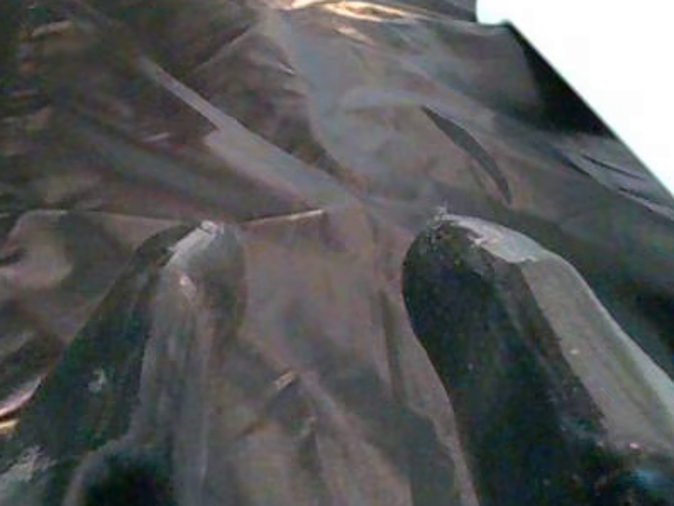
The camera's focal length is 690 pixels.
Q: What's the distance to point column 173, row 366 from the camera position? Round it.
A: Around 7 centimeters
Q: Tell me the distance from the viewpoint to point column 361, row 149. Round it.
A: Around 31 centimeters
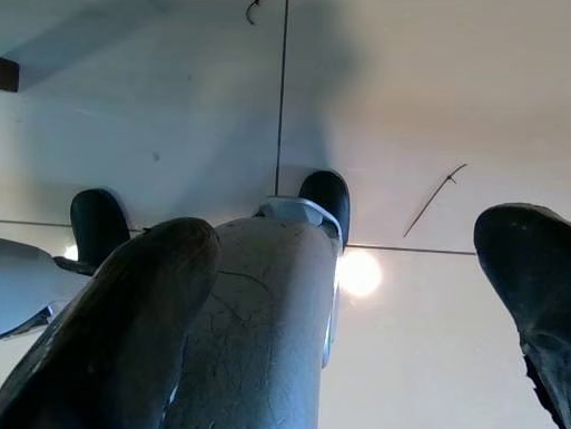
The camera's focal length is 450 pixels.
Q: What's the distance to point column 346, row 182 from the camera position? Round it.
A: Around 61 centimeters
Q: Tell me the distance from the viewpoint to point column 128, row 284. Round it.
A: Around 7 centimeters
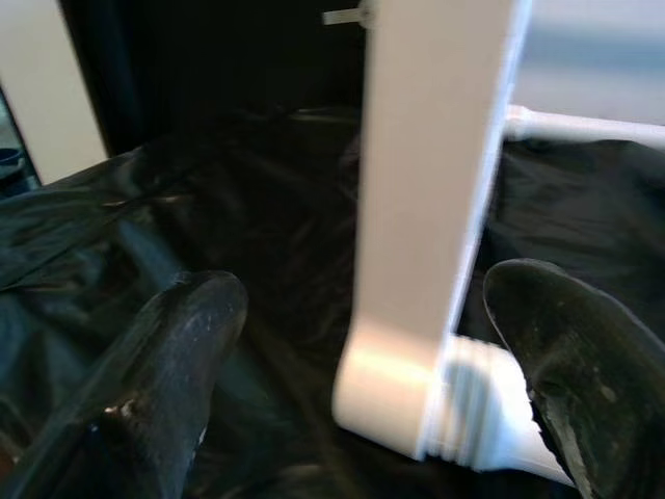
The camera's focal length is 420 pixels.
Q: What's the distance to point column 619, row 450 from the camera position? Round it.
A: Around 6 centimeters
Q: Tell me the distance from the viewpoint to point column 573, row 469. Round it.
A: Around 7 centimeters
